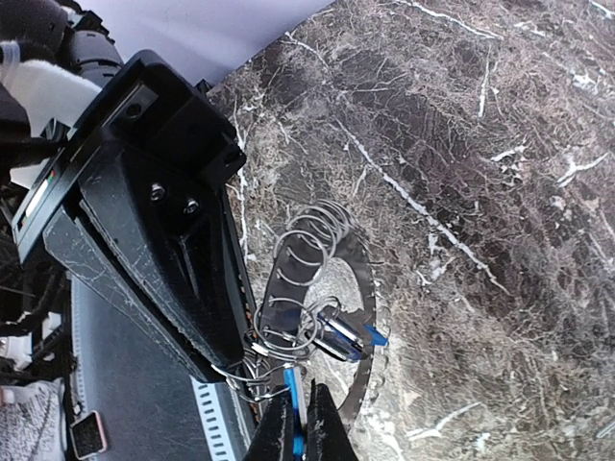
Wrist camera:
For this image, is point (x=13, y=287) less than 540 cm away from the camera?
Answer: Yep
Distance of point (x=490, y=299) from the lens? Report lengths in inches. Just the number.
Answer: 9.8
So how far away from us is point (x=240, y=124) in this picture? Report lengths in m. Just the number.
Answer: 0.489
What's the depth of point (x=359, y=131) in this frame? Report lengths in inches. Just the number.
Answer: 14.6
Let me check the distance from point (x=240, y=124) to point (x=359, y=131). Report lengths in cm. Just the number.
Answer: 20.6
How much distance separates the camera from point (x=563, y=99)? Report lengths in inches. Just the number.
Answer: 9.9
